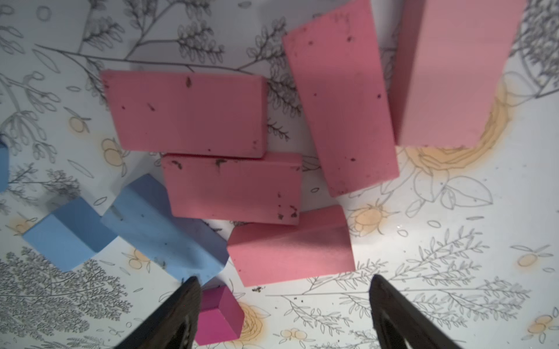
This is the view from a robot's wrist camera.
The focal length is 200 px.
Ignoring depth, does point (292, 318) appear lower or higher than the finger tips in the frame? In the frame, point (292, 318) appears lower than the finger tips.
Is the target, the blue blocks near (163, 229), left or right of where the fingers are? Confirmed: left.
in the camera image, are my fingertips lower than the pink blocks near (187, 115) Yes.
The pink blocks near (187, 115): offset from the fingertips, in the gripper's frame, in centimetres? Shift 3.6 cm to the left, 7.3 cm up and 1.4 cm forward.
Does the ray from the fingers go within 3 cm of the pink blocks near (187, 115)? No.
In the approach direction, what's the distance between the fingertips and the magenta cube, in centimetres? 0.6 cm ahead.
